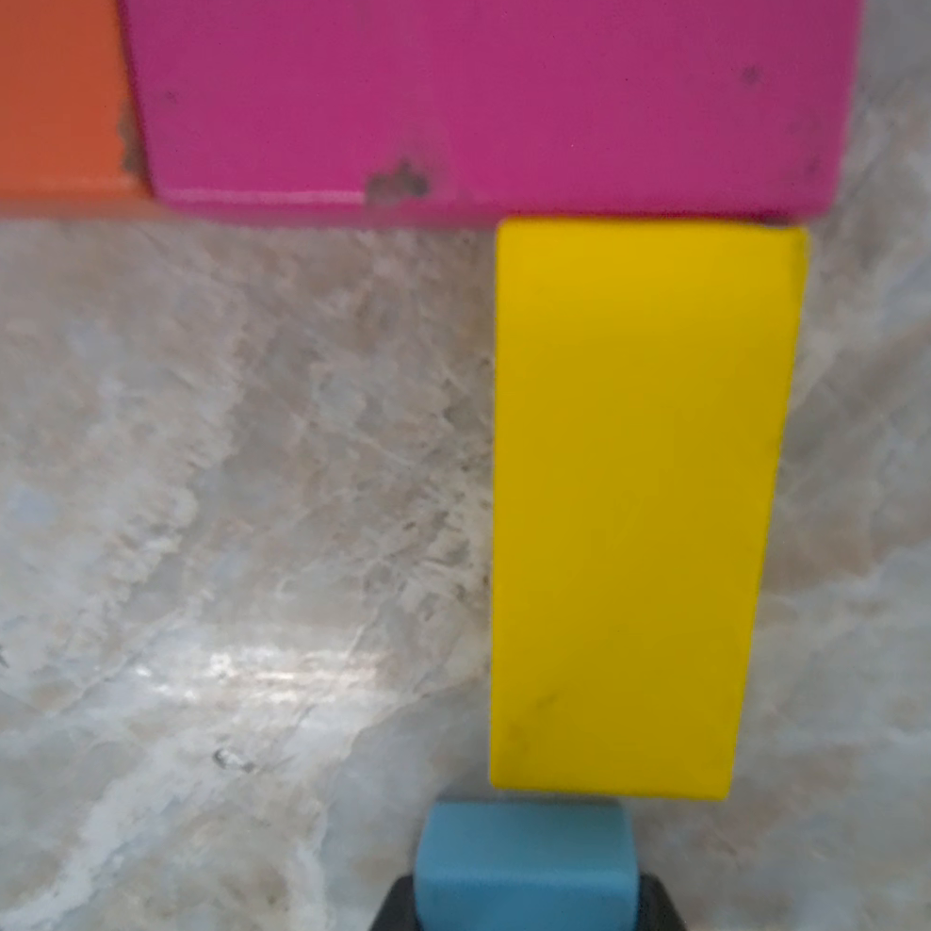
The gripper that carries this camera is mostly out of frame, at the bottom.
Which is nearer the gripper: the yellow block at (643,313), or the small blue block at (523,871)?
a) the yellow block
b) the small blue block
b)

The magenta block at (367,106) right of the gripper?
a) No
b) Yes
a)

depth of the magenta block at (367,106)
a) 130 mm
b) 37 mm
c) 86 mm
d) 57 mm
d)

